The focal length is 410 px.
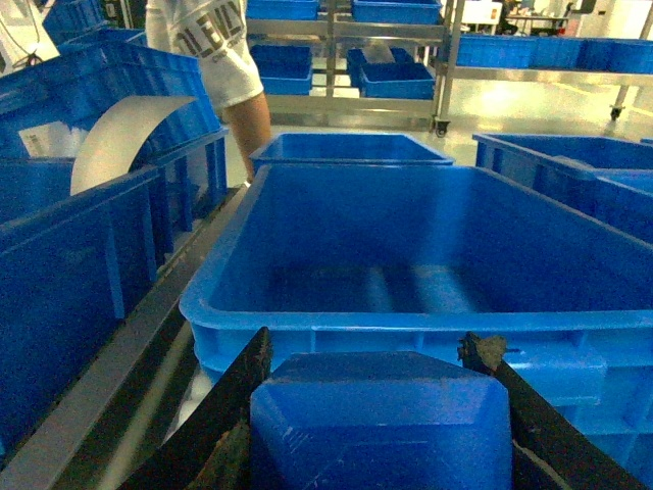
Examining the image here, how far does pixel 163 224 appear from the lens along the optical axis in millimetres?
630

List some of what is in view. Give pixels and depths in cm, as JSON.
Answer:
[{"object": "large blue crate", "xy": [305, 323], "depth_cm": 19.2}]

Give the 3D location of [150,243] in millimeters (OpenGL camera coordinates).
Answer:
(-252, 14, -554)

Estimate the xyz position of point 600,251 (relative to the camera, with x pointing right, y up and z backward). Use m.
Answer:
(0.222, 0.002, -0.345)

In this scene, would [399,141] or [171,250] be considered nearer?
[171,250]

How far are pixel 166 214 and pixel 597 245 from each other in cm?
56.0

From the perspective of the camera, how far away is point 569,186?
2.044ft

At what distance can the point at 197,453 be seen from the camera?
61 mm

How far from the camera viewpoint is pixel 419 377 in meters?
0.07

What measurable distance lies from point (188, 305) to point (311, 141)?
0.87 m

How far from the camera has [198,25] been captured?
3.364 feet

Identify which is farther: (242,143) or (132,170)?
(242,143)

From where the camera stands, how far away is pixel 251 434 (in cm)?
6.8

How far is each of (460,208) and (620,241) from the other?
0.29 m

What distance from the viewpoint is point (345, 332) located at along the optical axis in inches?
7.73

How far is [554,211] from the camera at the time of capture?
1.337 feet

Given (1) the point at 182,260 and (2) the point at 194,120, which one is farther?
(2) the point at 194,120

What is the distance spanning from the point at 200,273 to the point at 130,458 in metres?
0.20
